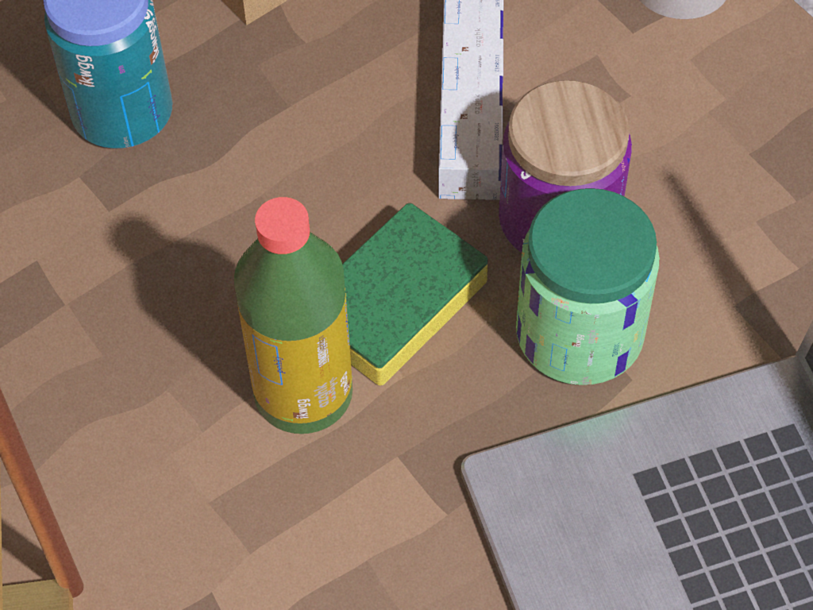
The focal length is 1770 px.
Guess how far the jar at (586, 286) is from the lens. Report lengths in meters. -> 1.072 m
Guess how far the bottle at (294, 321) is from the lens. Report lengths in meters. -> 1.032 m
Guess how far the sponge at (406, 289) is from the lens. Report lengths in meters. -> 1.172 m
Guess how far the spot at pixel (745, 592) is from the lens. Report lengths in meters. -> 1.074 m
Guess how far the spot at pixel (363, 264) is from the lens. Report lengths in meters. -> 1.183 m
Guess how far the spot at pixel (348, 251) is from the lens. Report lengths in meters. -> 1.224 m
